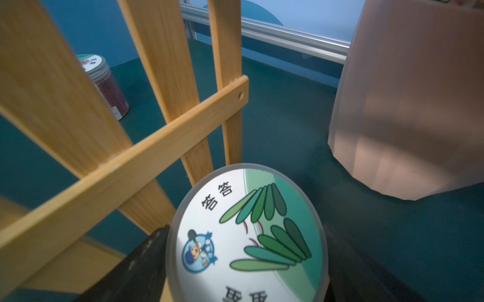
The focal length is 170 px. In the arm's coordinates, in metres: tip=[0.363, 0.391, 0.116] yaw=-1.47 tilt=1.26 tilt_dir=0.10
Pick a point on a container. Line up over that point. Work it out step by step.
Container: pixel (246, 249)
Spot straight below the gripper: (243, 238)
Error right in the image ~ 0.001 m
Error up in the image ~ -0.008 m
Image right, in the arm's axes = (cos(yaw), sin(yaw)) = (cos(-1.47), sin(-1.47)) = (0.101, -0.995)
Image up, in the arm's axes = (-sin(yaw), cos(yaw)) = (0.995, 0.101)
Move = error right * image right + error up * image up = 0.001 * (0.101, -0.995) + (-0.008) * (0.995, 0.101) = (-0.008, -0.002) m
Target = tip + move = (0.363, 0.391) + (-0.008, -0.002) = (0.355, 0.389) m
Distance to move = sqrt((-0.008)**2 + (-0.002)**2) = 0.008 m
Lined up already (within 0.02 m)? 0.008 < 0.02, so yes
